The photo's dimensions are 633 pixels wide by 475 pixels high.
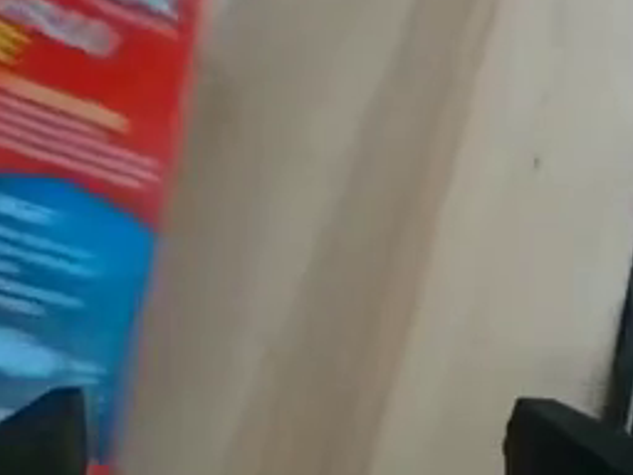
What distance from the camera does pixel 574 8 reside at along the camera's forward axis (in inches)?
10.72

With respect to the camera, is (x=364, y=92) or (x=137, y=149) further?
(x=364, y=92)

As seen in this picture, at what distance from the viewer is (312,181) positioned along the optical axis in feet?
0.679

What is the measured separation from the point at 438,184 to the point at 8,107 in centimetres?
12.2

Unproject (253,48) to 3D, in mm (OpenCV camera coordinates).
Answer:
(-17, -48, 208)

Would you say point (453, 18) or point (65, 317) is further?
point (453, 18)

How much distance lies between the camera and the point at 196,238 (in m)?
0.186

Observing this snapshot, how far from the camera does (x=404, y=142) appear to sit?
224mm

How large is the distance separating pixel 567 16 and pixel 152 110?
0.162 metres

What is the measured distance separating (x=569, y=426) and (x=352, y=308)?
0.365 feet

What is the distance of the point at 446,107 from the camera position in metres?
0.235

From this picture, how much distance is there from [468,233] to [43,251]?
0.412 ft

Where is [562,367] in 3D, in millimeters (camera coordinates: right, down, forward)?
(69, 37, 233)

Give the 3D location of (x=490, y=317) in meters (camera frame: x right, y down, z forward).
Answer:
(0.047, 0.022, 0.226)

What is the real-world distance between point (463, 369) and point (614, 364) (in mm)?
47

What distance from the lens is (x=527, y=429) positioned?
102 millimetres

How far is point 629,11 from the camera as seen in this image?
0.287m

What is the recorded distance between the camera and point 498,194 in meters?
0.237

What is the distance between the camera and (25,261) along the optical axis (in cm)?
14.0

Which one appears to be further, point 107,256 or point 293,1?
point 293,1

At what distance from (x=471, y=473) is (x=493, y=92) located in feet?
0.359
